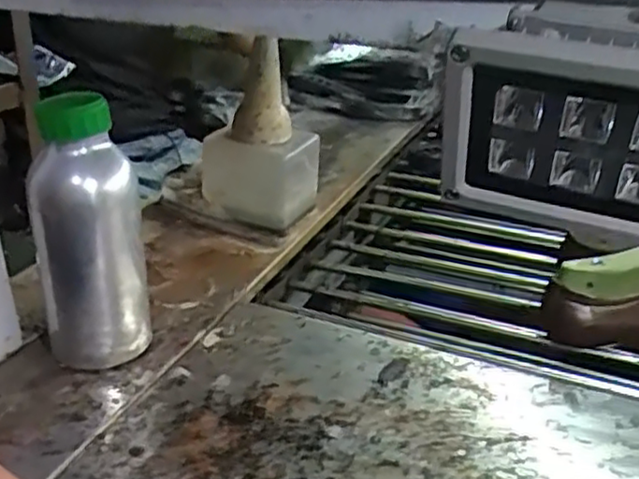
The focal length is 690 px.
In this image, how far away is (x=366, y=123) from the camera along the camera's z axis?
4.580ft

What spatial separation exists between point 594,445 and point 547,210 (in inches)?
11.91

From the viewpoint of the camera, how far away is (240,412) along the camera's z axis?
55.9cm

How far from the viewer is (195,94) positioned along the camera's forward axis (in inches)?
89.90

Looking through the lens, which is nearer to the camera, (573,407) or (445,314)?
(573,407)

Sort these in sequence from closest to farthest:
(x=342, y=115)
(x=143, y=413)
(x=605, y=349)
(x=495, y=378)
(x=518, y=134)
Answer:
1. (x=518, y=134)
2. (x=143, y=413)
3. (x=495, y=378)
4. (x=605, y=349)
5. (x=342, y=115)

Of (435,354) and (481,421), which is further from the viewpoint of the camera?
(435,354)

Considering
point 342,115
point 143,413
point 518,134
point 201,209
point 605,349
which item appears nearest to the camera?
point 518,134

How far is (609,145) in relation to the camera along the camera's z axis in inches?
10.77

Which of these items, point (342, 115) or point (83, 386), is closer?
point (83, 386)

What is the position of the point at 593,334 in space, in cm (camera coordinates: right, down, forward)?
(29.7, 10.3, 74.6)

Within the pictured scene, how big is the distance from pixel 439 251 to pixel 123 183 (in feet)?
1.623

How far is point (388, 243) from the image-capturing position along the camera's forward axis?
3.307 ft

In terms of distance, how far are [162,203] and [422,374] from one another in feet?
1.526

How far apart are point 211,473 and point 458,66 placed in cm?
35.1

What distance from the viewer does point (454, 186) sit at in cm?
31.5

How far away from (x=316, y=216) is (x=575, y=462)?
47.6cm

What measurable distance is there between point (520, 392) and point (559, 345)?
0.204m

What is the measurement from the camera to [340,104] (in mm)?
1442

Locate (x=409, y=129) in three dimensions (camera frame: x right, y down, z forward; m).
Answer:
(0.184, -0.225, 1.412)

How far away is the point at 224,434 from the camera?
0.536m

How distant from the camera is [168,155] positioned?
1.447 m

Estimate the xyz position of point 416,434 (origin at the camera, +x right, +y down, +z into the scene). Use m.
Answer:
(0.076, 0.152, 0.538)
